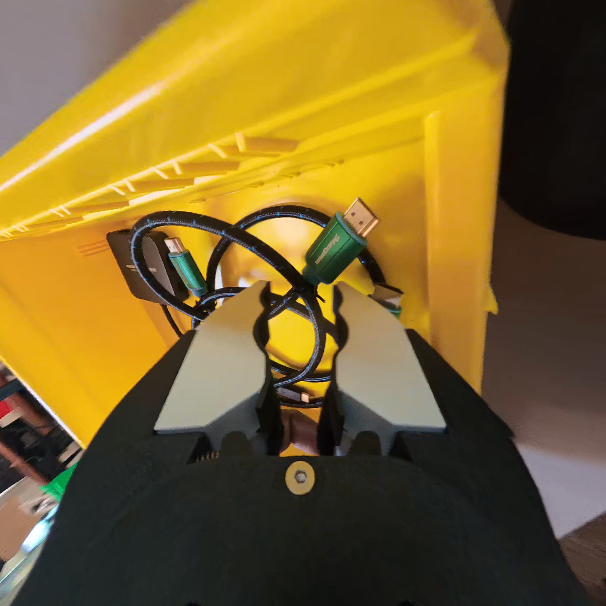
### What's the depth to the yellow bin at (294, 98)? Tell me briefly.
In camera coordinates, the yellow bin at (294, 98) has a depth of 4.6 cm.

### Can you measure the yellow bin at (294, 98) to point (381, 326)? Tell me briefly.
The direct distance between the yellow bin at (294, 98) and point (381, 326) works out to 7.3 cm.

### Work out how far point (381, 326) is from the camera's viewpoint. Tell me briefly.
The camera sees point (381, 326) at a depth of 9.4 cm.

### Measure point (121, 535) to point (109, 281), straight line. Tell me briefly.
A straight line from point (121, 535) to point (109, 281) would be 24.3 cm long.

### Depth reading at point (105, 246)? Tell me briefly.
The range from the camera to point (105, 246) is 22.1 cm.

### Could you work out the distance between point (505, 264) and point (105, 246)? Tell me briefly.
The distance of point (505, 264) from point (105, 246) is about 28.5 cm.

